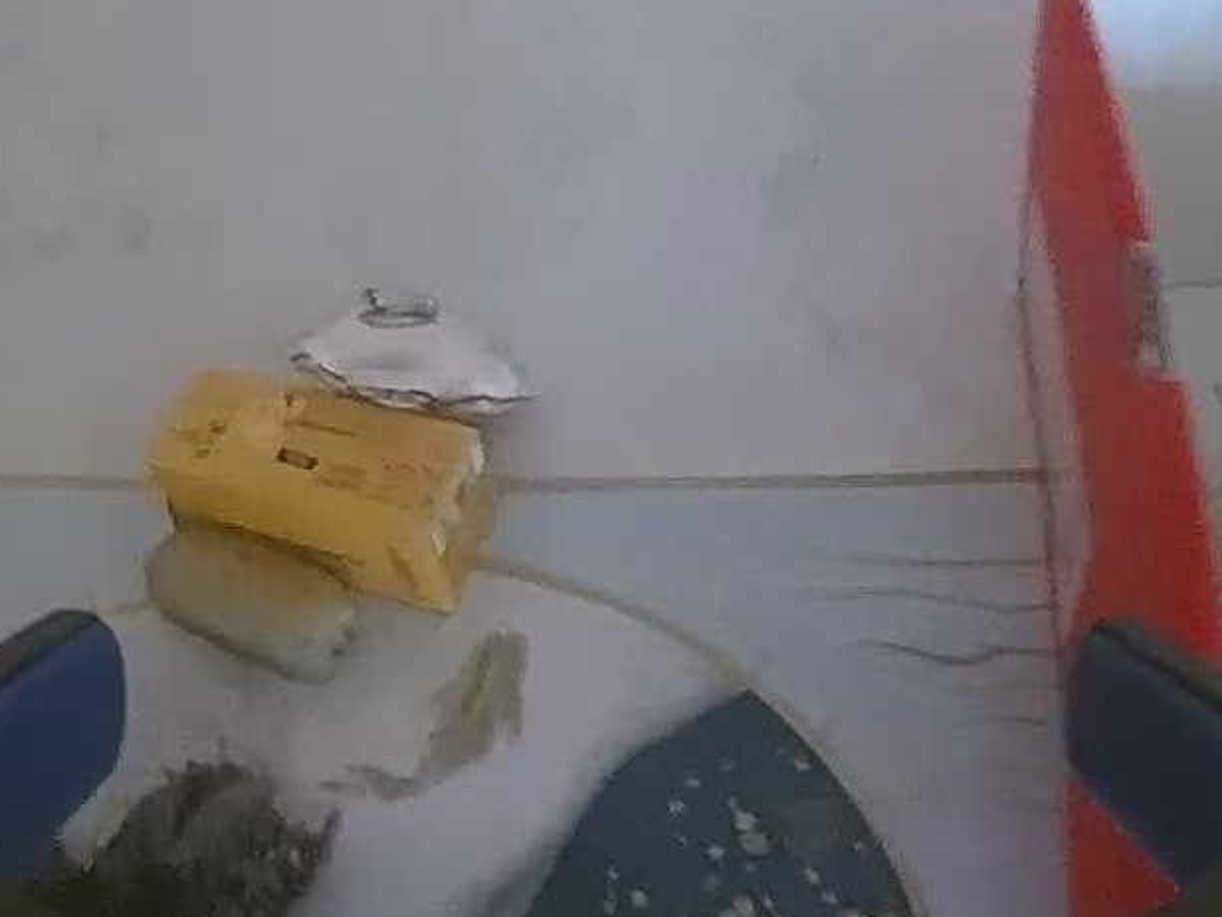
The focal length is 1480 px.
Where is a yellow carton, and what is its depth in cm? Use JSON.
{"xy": [389, 494], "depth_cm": 30.7}
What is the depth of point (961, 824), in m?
0.273
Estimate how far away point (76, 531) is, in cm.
34.8
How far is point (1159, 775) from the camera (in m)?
0.106
